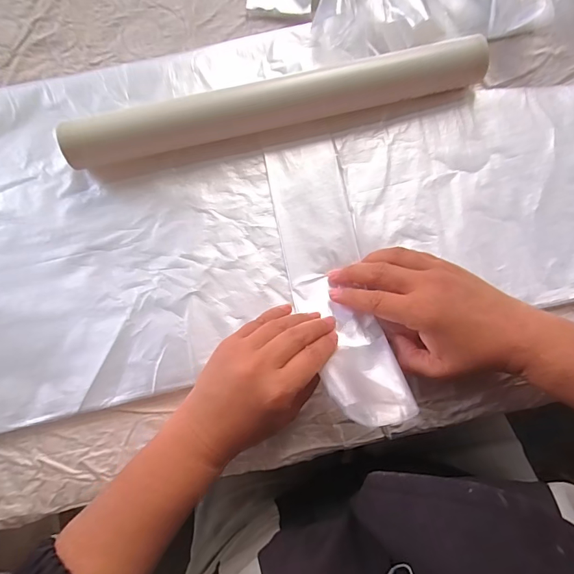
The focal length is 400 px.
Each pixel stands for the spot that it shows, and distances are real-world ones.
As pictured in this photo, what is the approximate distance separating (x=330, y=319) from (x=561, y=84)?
309 mm

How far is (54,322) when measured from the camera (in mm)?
334

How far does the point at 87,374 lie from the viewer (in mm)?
324

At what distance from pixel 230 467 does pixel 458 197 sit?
29.5 cm

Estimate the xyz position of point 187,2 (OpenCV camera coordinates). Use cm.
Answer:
(-9.8, -28.1, 39.9)

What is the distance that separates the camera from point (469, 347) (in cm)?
27.9

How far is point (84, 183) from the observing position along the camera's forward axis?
355mm

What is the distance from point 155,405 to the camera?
32.6cm

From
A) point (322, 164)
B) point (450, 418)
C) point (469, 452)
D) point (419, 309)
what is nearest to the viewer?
point (419, 309)

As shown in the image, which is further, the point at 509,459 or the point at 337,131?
the point at 509,459

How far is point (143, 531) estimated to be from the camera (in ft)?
0.81

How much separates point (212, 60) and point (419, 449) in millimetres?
436

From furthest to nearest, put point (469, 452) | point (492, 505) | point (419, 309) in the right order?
point (469, 452)
point (419, 309)
point (492, 505)

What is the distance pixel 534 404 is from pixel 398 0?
1.203 ft

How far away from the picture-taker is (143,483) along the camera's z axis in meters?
0.26

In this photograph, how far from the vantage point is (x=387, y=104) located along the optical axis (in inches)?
14.22

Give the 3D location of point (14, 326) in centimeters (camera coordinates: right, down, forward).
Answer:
(-22.5, 3.3, 33.3)

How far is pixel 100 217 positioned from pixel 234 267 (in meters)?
0.13

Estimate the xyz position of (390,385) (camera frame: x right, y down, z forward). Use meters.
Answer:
(0.070, 0.066, 0.271)

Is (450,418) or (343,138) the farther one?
(343,138)

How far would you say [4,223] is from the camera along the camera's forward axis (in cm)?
34.9

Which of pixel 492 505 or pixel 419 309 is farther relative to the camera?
pixel 419 309

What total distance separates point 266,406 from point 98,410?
15.1 cm
